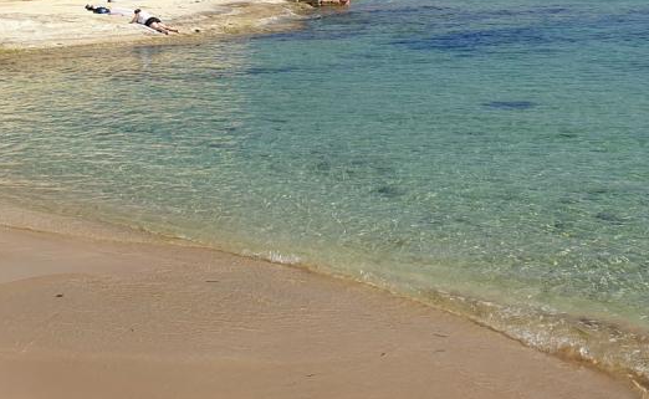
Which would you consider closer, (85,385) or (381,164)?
(85,385)

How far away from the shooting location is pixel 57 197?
1309 cm

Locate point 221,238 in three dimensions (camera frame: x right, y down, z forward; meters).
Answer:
(-1.11, 0.41, 11.33)

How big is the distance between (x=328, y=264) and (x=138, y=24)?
72.6ft

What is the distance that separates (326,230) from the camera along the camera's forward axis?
1154 cm

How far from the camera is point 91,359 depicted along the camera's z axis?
8038 mm

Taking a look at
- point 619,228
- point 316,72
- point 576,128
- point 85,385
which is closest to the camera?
point 85,385

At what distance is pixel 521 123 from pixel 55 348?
11509 millimetres

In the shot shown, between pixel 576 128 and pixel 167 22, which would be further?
pixel 167 22

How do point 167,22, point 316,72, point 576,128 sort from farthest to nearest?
point 167,22, point 316,72, point 576,128

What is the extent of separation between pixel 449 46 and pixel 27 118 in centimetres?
1538

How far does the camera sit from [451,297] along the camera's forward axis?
374 inches

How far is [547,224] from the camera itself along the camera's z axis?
38.2 ft

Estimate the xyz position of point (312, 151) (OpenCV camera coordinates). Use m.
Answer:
(-0.18, -0.74, 15.71)

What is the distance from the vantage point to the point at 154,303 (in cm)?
924

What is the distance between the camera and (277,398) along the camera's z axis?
291 inches

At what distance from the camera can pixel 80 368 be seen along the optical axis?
788 centimetres

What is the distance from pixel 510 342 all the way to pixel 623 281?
1903 mm

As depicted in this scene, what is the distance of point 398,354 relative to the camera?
26.9 feet

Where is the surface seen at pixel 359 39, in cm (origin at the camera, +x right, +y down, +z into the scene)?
(109, -493, 3172)

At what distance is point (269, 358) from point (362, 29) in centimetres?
2739

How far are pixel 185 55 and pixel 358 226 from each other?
16.6m
